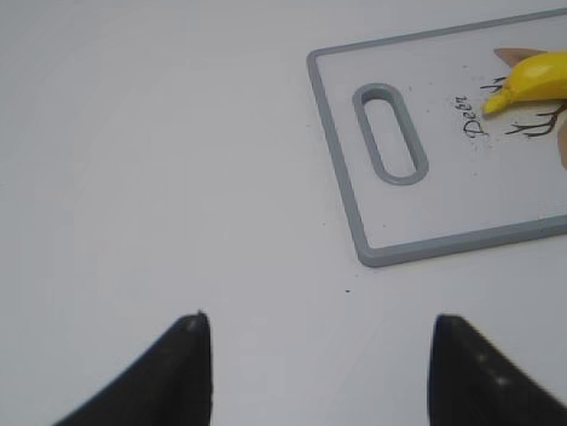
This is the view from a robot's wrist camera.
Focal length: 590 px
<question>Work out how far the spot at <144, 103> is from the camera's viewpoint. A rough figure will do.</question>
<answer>51 cm or so.</answer>
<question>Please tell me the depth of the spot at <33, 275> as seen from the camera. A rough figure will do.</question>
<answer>The spot at <33, 275> sits about 42 cm away.</answer>
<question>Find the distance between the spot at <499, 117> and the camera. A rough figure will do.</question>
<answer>That's 45 cm.</answer>
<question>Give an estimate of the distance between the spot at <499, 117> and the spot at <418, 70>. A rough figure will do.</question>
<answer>Approximately 8 cm.</answer>
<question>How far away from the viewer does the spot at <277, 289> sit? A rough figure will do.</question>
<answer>I'd say 39 cm.</answer>
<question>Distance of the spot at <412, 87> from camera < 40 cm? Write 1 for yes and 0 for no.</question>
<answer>0</answer>
